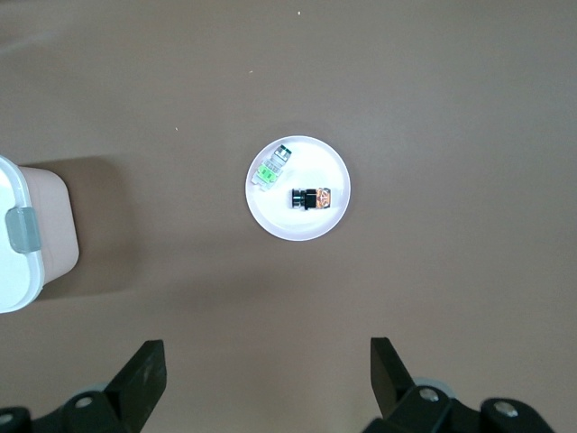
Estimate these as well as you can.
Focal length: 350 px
How far does the point at (495, 413) lie from the point of view of this shot in cm? Number only. 9
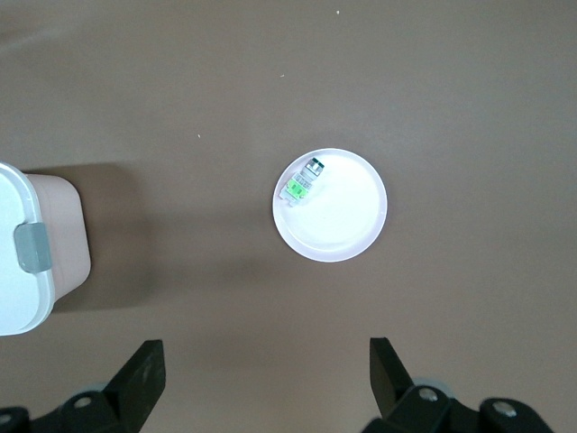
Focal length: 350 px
How far does the point at (355, 291) lie from the point of view of this shot in cm? Number only. 60
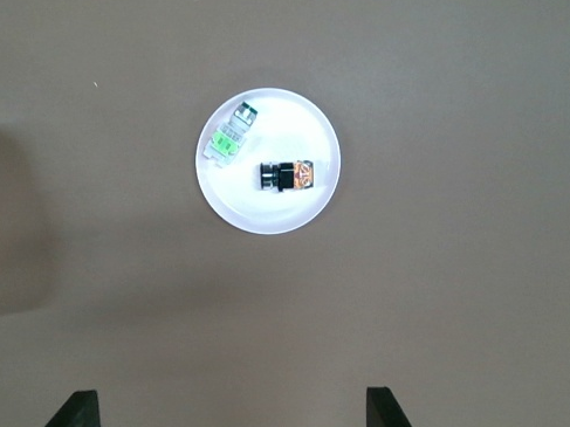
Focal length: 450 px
How far does the point at (301, 118) lie from the point of view of this shot in cm? Number only. 59
